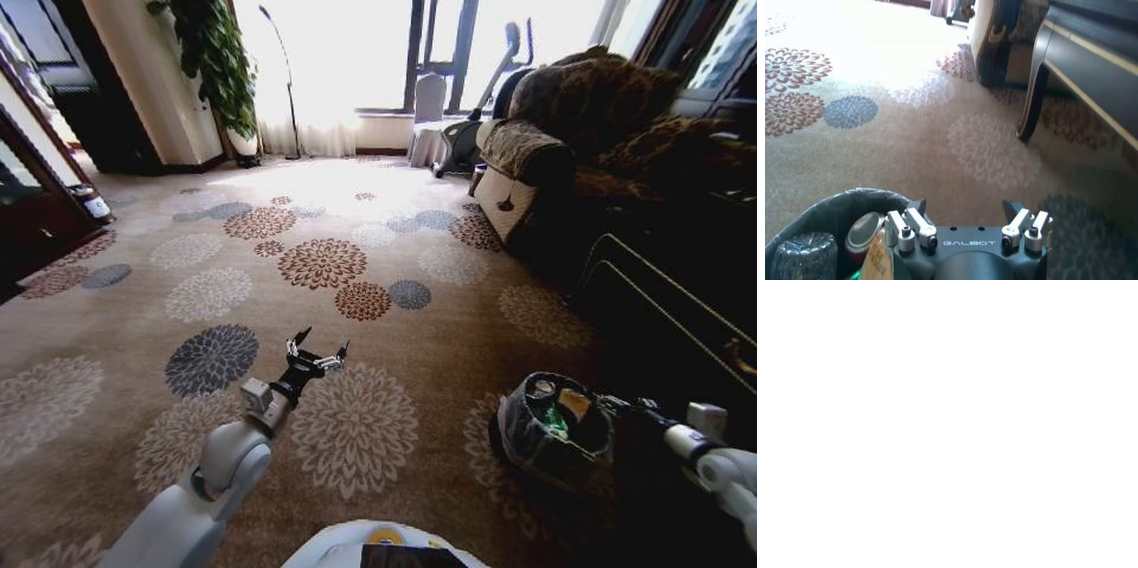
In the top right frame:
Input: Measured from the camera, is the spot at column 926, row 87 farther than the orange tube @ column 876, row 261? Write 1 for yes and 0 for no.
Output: 1
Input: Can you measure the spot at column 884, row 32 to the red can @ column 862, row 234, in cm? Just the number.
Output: 201.2
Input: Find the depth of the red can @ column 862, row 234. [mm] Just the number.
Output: 268
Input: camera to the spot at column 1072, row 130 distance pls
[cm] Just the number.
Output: 111.0
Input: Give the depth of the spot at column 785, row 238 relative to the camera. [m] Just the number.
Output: 0.228
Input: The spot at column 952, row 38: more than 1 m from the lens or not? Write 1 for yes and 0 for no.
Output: 1
